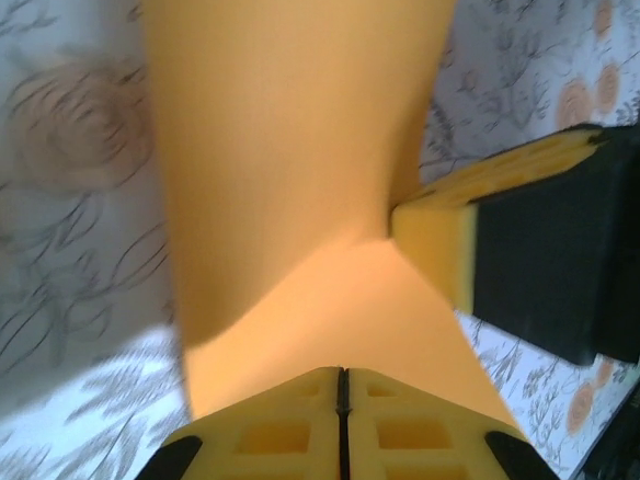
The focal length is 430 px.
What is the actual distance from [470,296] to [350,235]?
0.136 feet

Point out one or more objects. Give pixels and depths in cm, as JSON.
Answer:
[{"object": "orange sheet", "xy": [299, 133], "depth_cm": 11.8}]

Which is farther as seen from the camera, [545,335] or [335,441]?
[545,335]

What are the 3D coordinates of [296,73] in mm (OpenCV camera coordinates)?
(-6, -44, 113)

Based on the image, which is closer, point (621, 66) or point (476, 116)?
point (476, 116)

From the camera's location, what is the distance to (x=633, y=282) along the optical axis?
104 mm

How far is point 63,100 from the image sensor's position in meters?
0.09

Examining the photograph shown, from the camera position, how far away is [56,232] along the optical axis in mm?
92

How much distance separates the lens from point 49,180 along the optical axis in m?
0.09

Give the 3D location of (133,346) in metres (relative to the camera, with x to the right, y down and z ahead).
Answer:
(-0.046, 0.026, 0.106)

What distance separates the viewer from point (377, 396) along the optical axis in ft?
0.25

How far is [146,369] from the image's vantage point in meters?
0.11

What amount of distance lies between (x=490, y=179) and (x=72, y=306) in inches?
4.52

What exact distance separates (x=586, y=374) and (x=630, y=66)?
0.20m

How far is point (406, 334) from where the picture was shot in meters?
0.16

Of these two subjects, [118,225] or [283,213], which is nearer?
[118,225]

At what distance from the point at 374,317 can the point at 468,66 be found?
0.332 feet

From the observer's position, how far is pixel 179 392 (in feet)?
0.38
